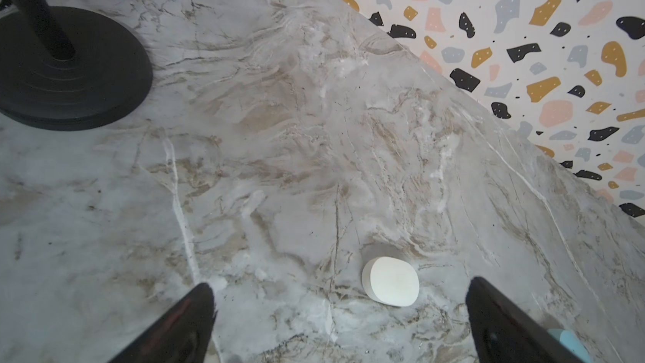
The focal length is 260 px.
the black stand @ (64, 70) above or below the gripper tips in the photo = above
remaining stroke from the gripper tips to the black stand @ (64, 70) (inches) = 6.2
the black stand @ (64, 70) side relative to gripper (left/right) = left
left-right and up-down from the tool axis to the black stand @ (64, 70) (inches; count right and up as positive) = [-9.1, 1.8]
